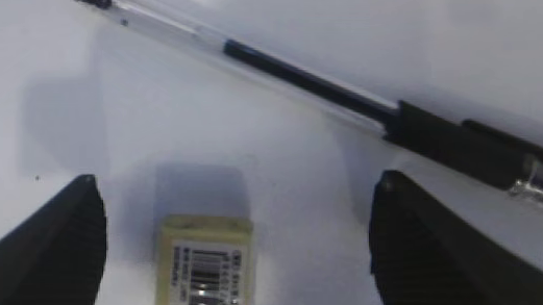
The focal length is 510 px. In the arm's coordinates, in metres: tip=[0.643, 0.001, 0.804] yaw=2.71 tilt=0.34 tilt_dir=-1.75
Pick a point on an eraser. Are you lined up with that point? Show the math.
Eraser: at (203, 281)
Going straight down, the gripper lands at: (235, 177)
Offset right in the image ≈ -0.006 m
Offset up in the image ≈ -0.020 m
Image right, in the arm's axes = (cos(yaw), sin(yaw)) = (cos(2.71), sin(2.71)) = (-0.908, 0.418)
Image up, in the arm's axes = (-sin(yaw), cos(yaw)) = (-0.418, -0.908)
Move = offset right × image right + offset up × image up = -0.006 × (-0.908, 0.418) + (-0.020) × (-0.418, -0.908) = (0.014, 0.016) m
Goal = tip + move = (0.643, 0.001) + (0.014, 0.016) = (0.657, 0.017) m
Distance to move = √(0.014² + 0.016²) = 0.021 m
Lined up (within 0.02 m)? 0.021 ≥ 0.02, so no
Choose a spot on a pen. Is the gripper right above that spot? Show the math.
Pen: at (320, 84)
Going straight down, the gripper lands at: (235, 177)
Offset right in the image ≈ 0.021 m
Offset up in the image ≈ 0.024 m
Image right, in the arm's axes = (cos(yaw), sin(yaw)) = (cos(2.71), sin(2.71)) = (-0.908, 0.418)
Image up, in the arm's axes = (-sin(yaw), cos(yaw)) = (-0.418, -0.908)
Move = offset right × image right + offset up × image up = 0.021 × (-0.908, 0.418) + 0.024 × (-0.418, -0.908) = (-0.029, -0.013) m
Goal = tip + move = (0.643, 0.001) + (-0.029, -0.013) = (0.614, -0.012) m
Distance to move = √((-0.029)² + (-0.013)²) = 0.032 m
Lined up (within 0.02 m)? 0.032 ≥ 0.02, so no
